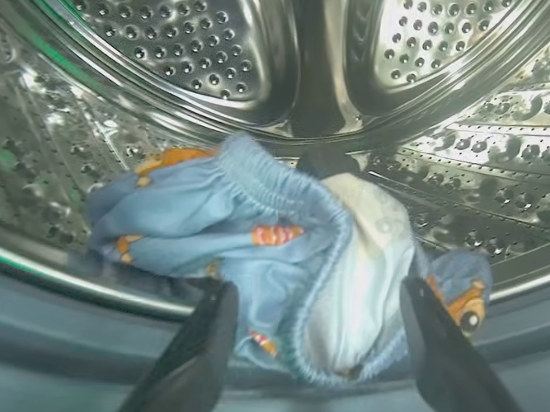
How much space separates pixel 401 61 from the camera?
0.36 metres

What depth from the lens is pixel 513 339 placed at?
0.446 ft

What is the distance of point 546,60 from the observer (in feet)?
1.01

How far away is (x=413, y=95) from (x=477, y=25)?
80mm

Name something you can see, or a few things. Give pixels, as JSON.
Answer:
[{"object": "perforated steel drum", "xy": [174, 12]}, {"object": "light-blue garment", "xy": [264, 244]}]

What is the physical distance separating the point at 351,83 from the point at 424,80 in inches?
2.73

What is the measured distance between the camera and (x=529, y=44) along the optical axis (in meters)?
0.32

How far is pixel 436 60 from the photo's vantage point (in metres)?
0.36

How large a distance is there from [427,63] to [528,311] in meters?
0.28

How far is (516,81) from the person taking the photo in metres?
0.33

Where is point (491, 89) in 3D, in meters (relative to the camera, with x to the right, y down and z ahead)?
(0.191, -0.105, 0.342)

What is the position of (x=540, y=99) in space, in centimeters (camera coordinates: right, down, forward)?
(21.4, -8.7, 30.4)

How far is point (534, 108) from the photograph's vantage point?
0.31 metres

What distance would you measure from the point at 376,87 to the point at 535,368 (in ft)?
0.99

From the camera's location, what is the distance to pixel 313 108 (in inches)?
15.40
